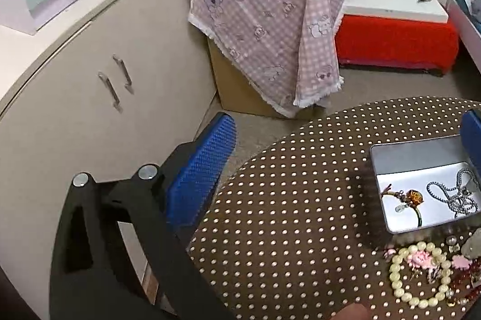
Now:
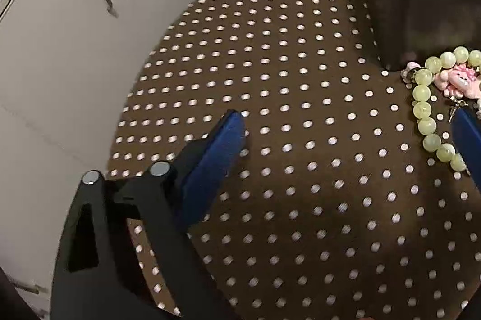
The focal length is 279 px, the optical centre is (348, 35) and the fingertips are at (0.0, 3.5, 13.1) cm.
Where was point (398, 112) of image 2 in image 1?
[381, 275]
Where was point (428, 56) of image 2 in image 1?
[401, 247]
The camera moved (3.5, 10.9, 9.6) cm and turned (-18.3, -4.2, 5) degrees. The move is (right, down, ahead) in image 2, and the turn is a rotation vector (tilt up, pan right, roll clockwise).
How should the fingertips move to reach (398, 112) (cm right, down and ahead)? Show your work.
Match in image 1: (381, 275)
Lens distortion: too large to triangulate
Estimated depth ≈ 14.4 cm
Right of the camera ≈ 2.7 cm
Down from the camera ≈ 4.1 cm
From the fingertips = (right, down, depth) − fingertips = (2.7, 4.1, 14.4) − (0.0, 3.5, 13.1) = (2.7, 0.6, 1.3) cm
If I closed now, would that point be between the fingertips? maybe
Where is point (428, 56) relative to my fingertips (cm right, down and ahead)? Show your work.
Match in image 1: (401, 247)
Lens distortion: too large to triangulate
Estimated depth ≈ 15.4 cm
Right of the camera ≈ 4.6 cm
Down from the camera ≈ 1.2 cm
From the fingertips = (right, down, depth) − fingertips = (4.6, 1.2, 15.4) − (0.0, 3.5, 13.1) = (4.6, -2.3, 2.3) cm
If I closed now, would that point be between the fingertips? no
